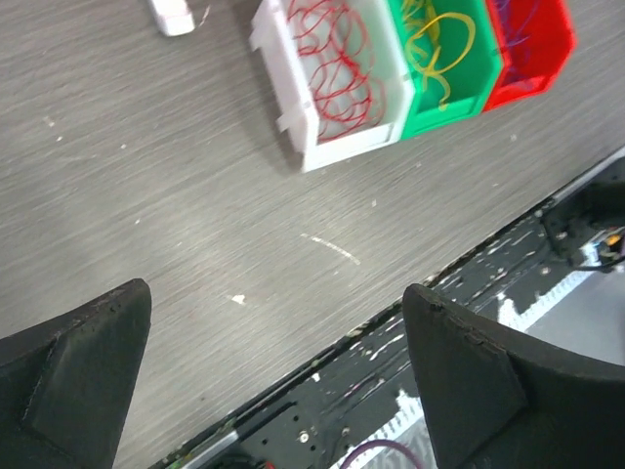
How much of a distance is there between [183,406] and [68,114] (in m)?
0.302

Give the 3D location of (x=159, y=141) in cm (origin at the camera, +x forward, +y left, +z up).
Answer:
(40.6, 15.1, 9.2)

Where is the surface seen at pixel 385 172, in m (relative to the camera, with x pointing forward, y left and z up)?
(0.506, -0.085, 0.073)

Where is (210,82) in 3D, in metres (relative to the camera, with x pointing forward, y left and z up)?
(0.427, 0.105, 0.156)

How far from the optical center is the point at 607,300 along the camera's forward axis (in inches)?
25.46

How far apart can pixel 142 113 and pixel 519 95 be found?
447mm

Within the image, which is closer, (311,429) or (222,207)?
(222,207)

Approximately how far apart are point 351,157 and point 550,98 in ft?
1.080

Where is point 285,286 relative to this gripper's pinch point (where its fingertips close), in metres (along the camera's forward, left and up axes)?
(0.307, 0.016, -0.038)

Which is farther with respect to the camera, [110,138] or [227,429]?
[227,429]

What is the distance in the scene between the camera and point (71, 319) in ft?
0.325

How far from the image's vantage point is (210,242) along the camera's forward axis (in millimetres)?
424

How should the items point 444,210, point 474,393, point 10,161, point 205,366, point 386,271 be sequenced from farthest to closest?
point 444,210
point 386,271
point 205,366
point 10,161
point 474,393

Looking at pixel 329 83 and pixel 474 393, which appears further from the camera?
pixel 329 83

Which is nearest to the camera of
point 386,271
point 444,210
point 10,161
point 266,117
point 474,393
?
point 474,393

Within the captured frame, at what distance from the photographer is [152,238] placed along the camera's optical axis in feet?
1.320

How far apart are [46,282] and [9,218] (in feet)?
0.215

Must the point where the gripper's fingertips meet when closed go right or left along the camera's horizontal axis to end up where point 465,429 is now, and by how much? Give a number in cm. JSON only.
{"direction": "right", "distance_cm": 4.9}

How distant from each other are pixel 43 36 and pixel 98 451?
0.404m

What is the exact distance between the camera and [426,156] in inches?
20.82

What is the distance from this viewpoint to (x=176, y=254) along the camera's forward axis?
411mm

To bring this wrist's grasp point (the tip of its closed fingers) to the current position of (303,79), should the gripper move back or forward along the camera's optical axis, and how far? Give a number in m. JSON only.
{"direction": "forward", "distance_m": 0.235}

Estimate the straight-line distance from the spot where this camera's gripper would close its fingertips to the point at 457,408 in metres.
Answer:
0.070

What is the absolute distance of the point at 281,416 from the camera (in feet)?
1.460

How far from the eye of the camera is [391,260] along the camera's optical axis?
50.7cm

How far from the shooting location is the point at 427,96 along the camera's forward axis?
1.727ft

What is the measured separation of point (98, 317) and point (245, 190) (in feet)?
1.129
